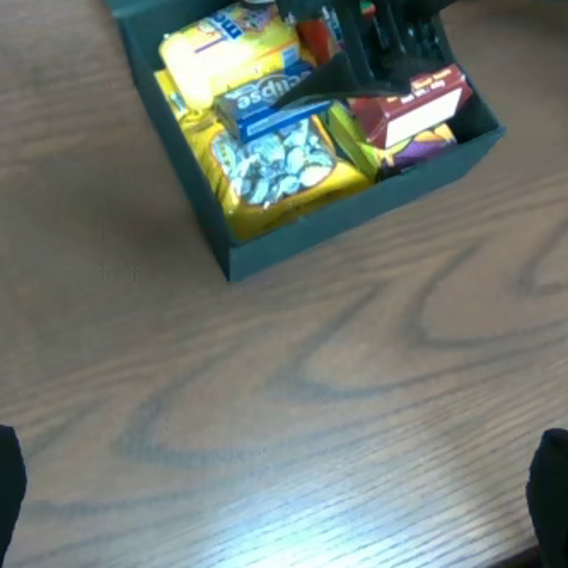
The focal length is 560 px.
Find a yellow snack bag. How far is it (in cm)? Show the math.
Location: (239, 46)
Edge pixels: (213, 14), (248, 81)
Size in pixels = sqrt((248 - 213)^2 + (81 - 14)^2) = 76 px
Actual size ≈ 5.0 cm
Depth = focal length * actual size / size in pixels = 560 * 5.0 / 76 = 36.8 cm
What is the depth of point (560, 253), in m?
0.426
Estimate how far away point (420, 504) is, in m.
0.369
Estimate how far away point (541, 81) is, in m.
0.468
